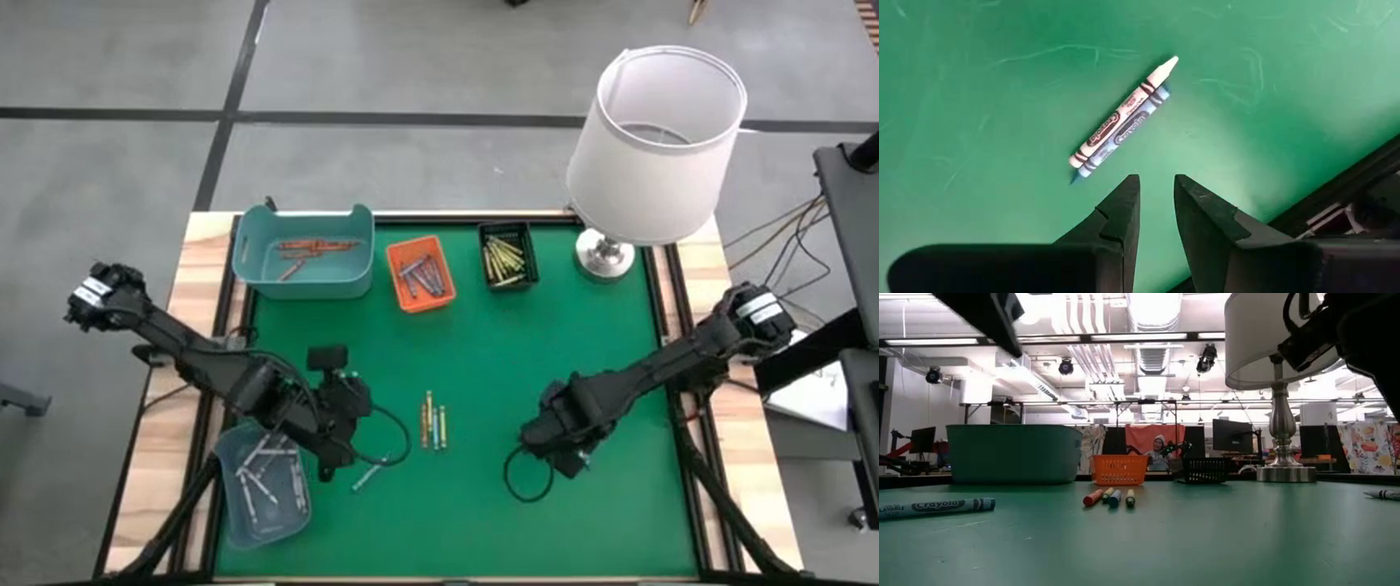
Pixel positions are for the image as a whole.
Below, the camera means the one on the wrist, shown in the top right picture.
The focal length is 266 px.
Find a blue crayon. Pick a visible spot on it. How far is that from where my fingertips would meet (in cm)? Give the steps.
Where the fingertips would meet: pixel (1164, 190), depth: about 10.9 cm
Blue crayon: pixel (1130, 127), depth: about 16.7 cm
Ahead = object depth - fingertip depth = 16.7 - 10.9 = 5.8 cm
Right of the fingertips: about -1.6 cm
Down from the fingertips: about -2.9 cm
Straight-line distance = sqrt(ahead^2 + right^2 + down^2) = sqrt(5.8^2 + (-1.6)^2 + (-2.9)^2) = 6.7 cm
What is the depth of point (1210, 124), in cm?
18.4
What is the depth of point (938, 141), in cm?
15.4
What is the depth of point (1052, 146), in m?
0.169
